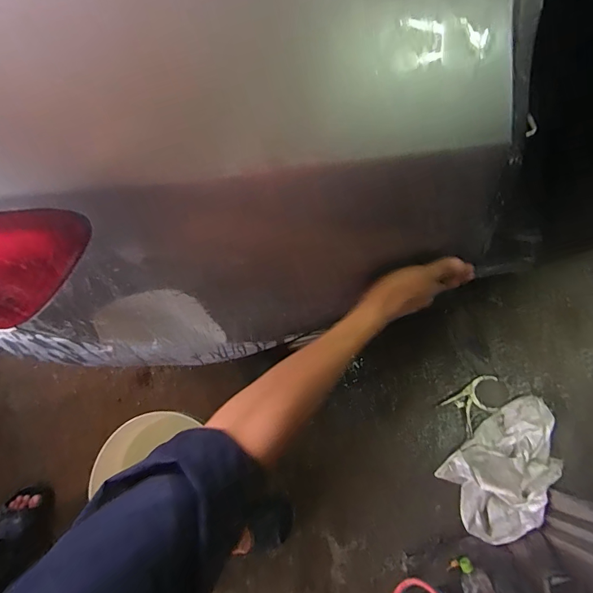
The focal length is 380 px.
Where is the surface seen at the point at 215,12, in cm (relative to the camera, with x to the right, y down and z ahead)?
(-6.3, -22.1, 29.4)

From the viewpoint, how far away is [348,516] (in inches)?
45.19

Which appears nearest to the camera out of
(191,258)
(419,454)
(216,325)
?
(191,258)

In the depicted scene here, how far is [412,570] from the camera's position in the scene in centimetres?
106.9

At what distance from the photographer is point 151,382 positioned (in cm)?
120.7

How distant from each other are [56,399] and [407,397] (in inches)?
43.75

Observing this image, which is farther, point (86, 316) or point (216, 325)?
point (216, 325)

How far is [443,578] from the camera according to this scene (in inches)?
42.58

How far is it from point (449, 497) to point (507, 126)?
114.1 centimetres

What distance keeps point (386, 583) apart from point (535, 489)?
1.710 feet

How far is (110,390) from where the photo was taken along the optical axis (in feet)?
3.92

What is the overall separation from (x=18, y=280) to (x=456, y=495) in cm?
124.2

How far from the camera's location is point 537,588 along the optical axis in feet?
3.14

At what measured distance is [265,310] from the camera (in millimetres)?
526

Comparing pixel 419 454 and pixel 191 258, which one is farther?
pixel 419 454

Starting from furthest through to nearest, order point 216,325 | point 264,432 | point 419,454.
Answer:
point 419,454, point 216,325, point 264,432

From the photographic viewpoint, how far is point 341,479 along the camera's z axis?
3.902 ft

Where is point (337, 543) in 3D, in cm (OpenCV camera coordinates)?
(12.0, 72.4, 111.3)

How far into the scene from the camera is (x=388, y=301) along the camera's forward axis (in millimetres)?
453

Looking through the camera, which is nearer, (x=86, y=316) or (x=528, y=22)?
(x=528, y=22)

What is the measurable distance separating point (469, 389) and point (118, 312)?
3.766ft

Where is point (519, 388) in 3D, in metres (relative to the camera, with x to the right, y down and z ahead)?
(0.759, 0.314, 1.290)

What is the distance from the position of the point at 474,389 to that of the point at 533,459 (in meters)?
0.25
